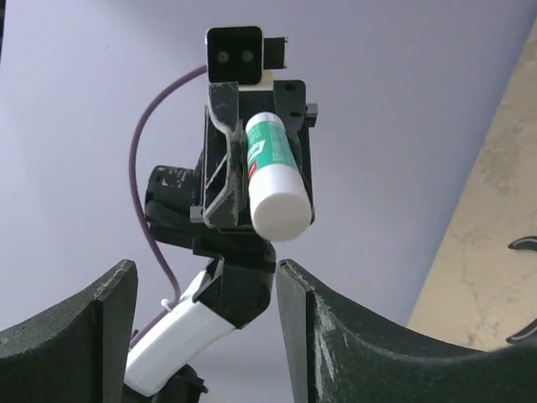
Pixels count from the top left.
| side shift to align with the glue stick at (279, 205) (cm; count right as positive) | 2.4 |
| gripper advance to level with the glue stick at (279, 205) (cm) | 1.0 |
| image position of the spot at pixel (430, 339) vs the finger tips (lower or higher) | lower |
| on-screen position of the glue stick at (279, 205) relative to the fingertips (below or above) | above |
